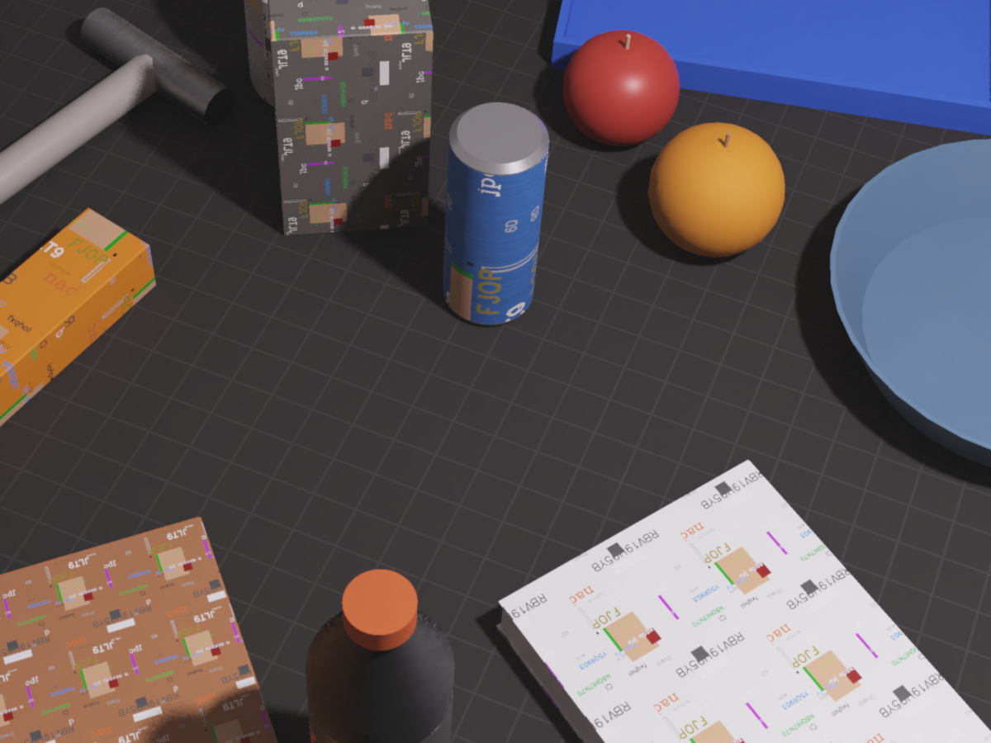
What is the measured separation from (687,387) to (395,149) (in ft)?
0.70

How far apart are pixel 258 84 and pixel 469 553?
1.172 feet

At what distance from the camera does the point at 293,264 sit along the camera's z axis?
105.7cm

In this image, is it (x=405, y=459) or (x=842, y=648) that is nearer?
(x=842, y=648)

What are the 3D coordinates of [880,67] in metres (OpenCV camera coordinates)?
(0.254, -0.200, 1.180)

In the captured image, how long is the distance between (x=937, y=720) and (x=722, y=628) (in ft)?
0.37

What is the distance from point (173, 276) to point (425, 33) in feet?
0.71

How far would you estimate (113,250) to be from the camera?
1009mm

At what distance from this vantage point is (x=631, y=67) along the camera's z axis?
1.08m

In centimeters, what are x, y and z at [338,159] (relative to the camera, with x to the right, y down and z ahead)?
(-9.0, -12.1, 102.4)

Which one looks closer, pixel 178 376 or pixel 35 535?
pixel 35 535

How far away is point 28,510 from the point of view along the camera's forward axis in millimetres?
946

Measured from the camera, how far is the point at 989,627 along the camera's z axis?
93.2cm

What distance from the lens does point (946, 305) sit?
1.06 meters

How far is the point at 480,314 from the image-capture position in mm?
1025

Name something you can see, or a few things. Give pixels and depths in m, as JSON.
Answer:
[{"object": "bottle", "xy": [380, 669], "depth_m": 0.728}, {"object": "can", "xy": [493, 211], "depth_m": 0.954}]

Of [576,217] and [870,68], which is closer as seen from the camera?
[576,217]

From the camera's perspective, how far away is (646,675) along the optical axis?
87.7 centimetres
